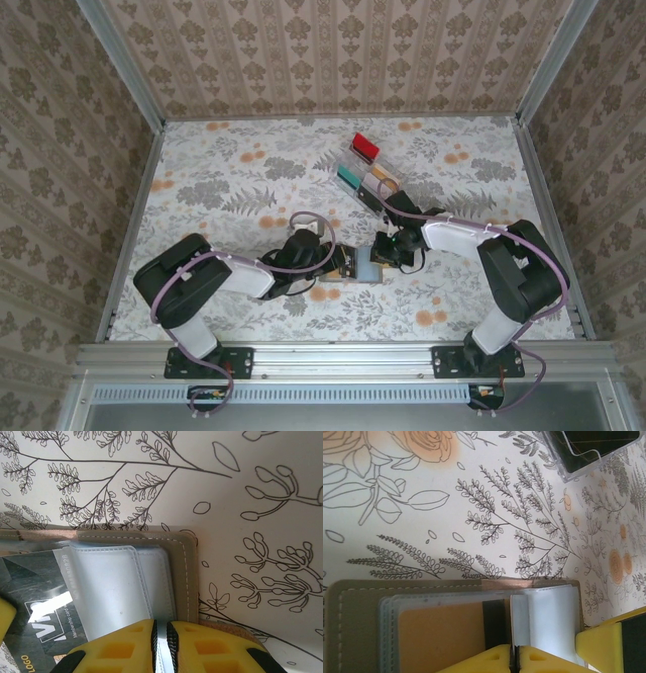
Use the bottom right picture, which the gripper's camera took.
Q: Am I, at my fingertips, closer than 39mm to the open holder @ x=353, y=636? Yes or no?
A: No.
